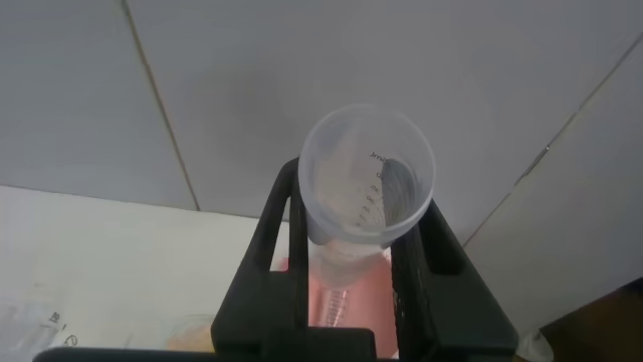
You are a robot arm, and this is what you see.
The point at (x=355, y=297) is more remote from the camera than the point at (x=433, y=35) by 13.7 cm.
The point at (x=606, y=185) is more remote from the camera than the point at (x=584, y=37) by 11.7 cm.
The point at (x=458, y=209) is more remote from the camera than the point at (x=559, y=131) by 10.9 cm.
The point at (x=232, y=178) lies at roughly 41.3 cm from the camera.
